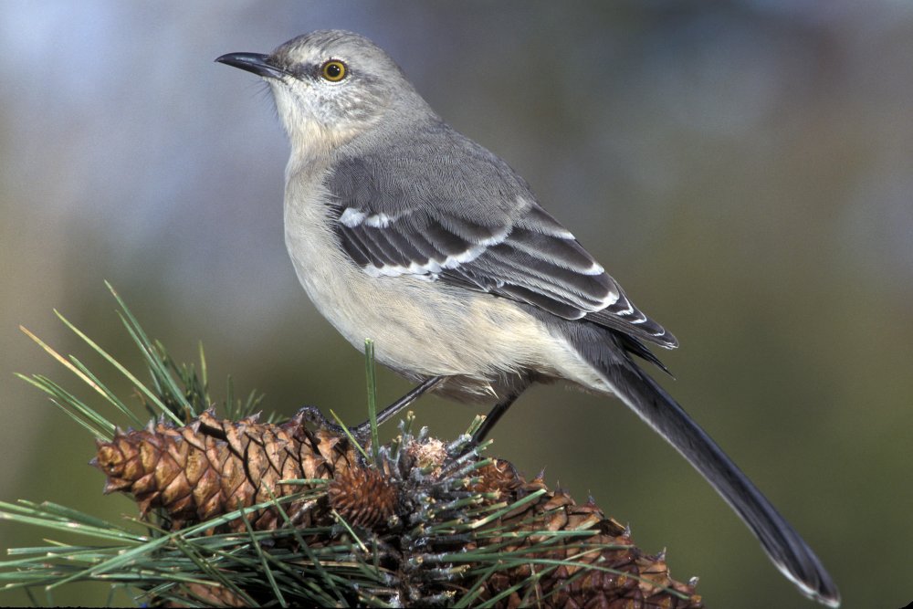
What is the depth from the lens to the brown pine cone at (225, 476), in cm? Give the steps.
Opposite edges: (105, 491), (337, 435)
True size across the line of sight ≈ 5.5 cm
Size in the image = sqrt((337 - 105)^2 + (491 - 435)^2) = 239 px
Focal length ≈ 12960 px
Depth = focal length * true size / size in the image = 12960 * 5.5 / 239 = 298.2 cm
